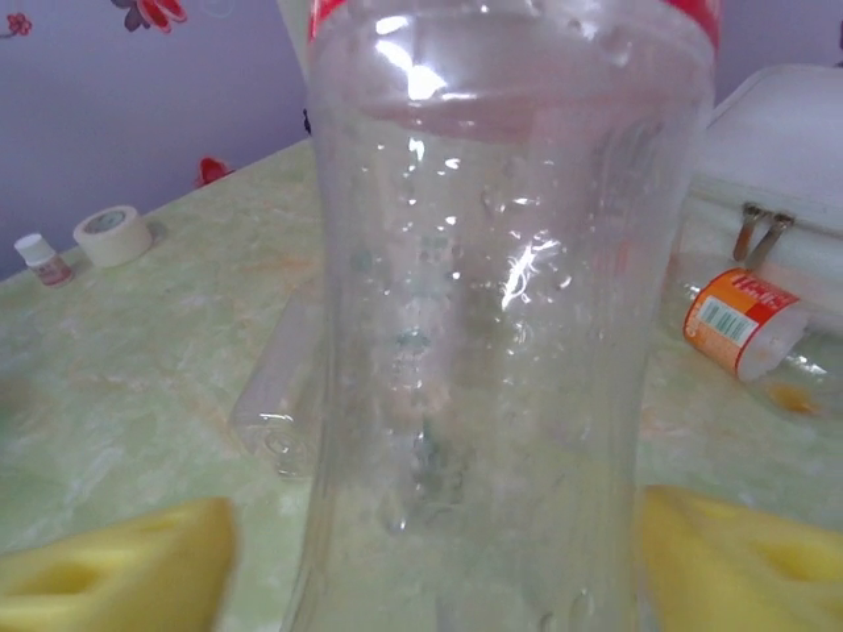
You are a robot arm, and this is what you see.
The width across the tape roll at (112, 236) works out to 6.7 centimetres.
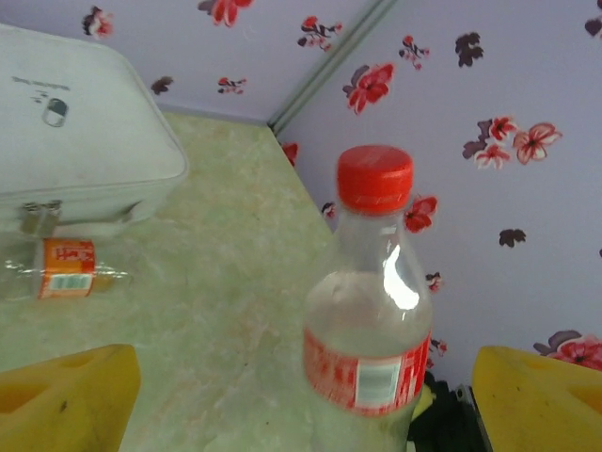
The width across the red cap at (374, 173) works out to 2.9 centimetres.
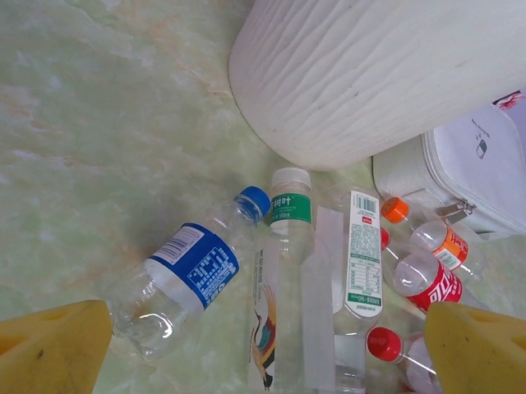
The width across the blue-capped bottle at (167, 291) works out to 5.3 centimetres.
